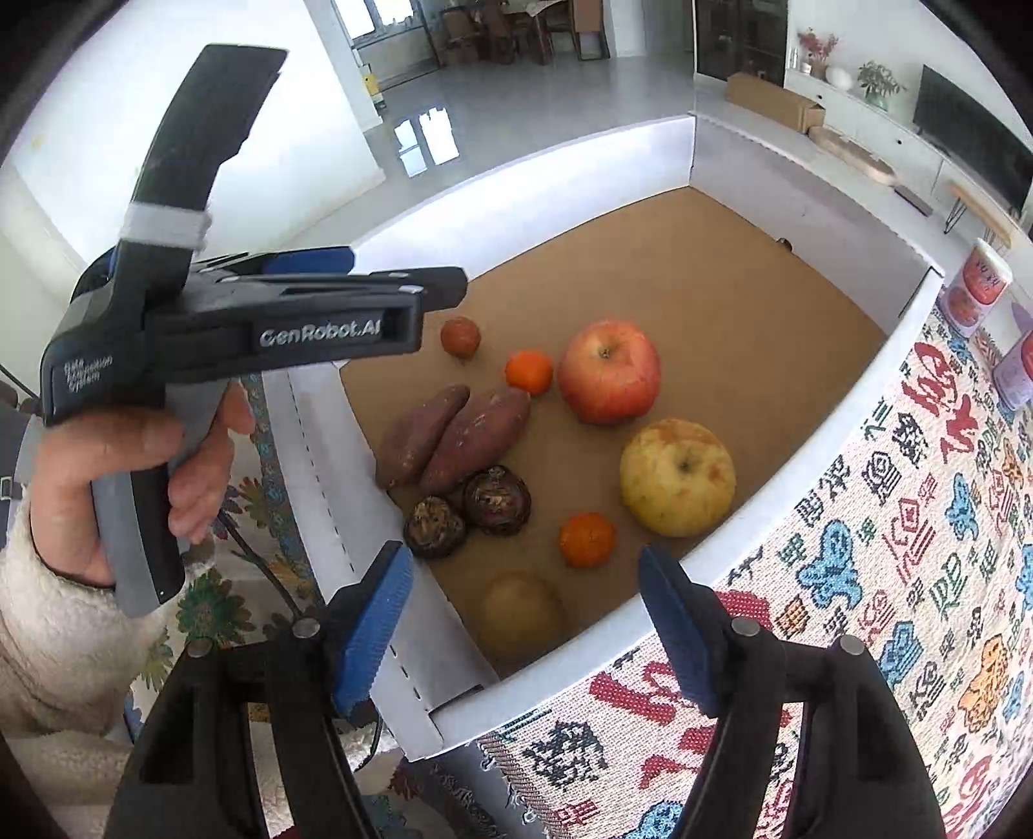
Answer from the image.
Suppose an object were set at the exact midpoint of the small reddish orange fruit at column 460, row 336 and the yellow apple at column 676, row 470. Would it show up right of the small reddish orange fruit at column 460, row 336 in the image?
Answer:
yes
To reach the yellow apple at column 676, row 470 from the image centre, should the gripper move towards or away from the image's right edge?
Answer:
towards
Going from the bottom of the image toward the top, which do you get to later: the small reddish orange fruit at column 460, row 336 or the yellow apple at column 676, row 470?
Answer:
the small reddish orange fruit
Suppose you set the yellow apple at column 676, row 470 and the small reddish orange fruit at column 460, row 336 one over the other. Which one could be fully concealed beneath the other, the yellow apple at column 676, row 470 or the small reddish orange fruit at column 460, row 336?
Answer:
the small reddish orange fruit
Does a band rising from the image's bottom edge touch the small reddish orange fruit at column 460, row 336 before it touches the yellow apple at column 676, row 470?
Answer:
no
